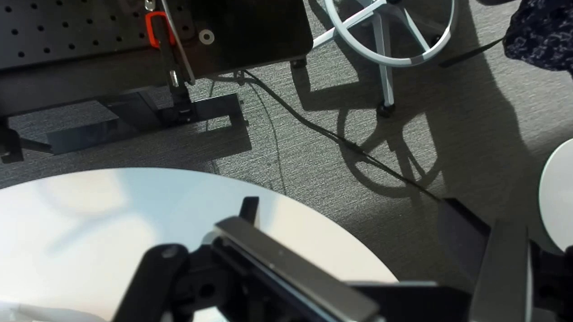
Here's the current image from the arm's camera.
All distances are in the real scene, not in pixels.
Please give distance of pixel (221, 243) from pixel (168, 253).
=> The distance of pixel (221, 243) from pixel (168, 253) is about 17mm.
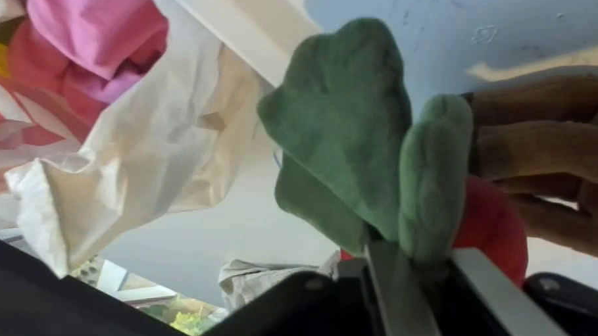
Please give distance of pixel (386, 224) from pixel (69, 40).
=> The distance of pixel (386, 224) from pixel (69, 40) is about 294mm.
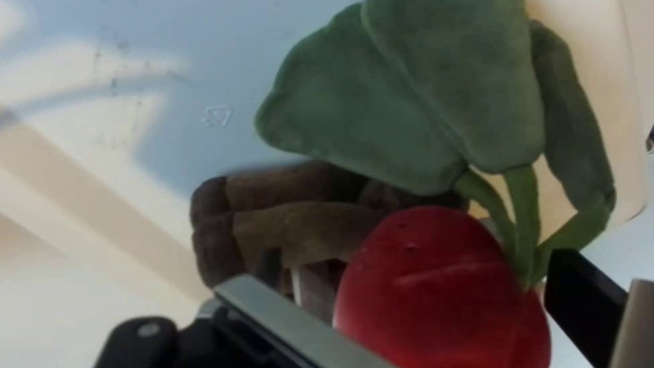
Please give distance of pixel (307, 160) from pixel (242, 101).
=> The distance of pixel (307, 160) from pixel (242, 101) is about 40mm.
